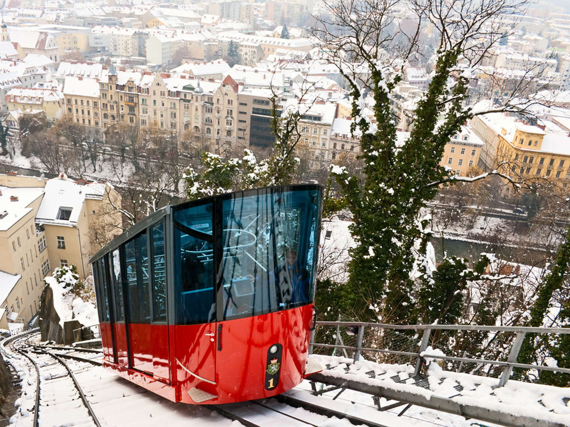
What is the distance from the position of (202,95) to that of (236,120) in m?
6.46

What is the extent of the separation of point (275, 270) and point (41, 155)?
194ft

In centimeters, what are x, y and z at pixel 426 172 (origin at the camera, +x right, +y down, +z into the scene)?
(410, -119, 1351)

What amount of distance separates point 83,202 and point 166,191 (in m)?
15.0

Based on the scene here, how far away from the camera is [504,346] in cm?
1305

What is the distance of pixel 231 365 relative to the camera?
201 inches

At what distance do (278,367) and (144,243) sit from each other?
213cm

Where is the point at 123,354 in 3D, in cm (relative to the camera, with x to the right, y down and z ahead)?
(-256, 222, 738)

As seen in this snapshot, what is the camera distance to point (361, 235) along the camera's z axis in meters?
14.0

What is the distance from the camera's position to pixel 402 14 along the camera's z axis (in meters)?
17.5

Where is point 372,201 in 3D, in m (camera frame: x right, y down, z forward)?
(2.60, -0.36, 13.88)

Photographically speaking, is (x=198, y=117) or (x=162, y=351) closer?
(x=162, y=351)

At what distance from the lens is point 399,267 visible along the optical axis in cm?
1366

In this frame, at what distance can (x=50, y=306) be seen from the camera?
72.1 ft

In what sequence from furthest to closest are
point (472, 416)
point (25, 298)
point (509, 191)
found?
point (509, 191)
point (25, 298)
point (472, 416)

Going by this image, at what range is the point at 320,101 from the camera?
2420 inches

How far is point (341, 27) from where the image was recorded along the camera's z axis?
15.4 meters

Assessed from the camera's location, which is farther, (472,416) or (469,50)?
(469,50)

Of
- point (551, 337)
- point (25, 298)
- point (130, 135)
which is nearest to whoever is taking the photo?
point (551, 337)

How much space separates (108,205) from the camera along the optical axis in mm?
33281

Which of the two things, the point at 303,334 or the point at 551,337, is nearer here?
the point at 303,334

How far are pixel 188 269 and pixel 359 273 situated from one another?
381 inches

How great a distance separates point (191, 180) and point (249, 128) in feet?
166
